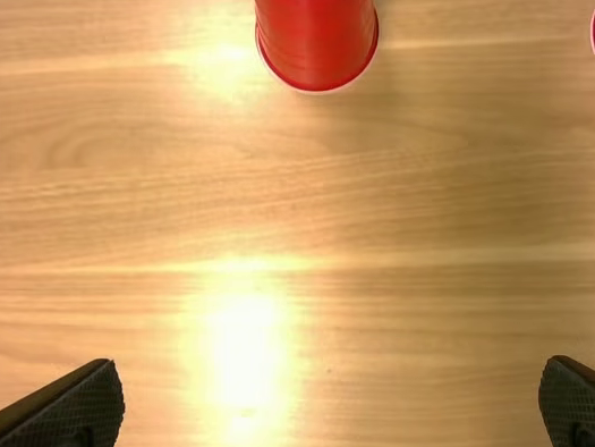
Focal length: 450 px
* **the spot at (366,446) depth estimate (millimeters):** 326
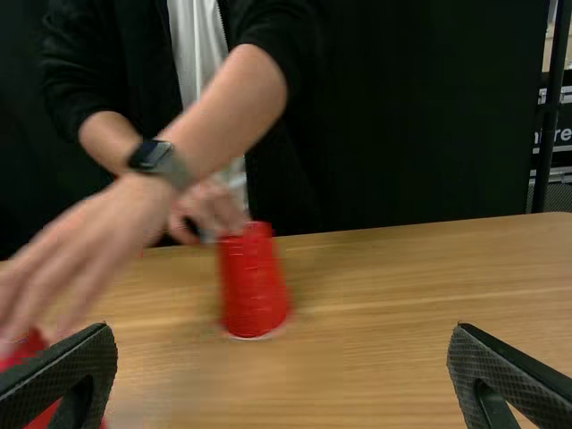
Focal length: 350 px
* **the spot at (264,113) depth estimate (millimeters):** 404
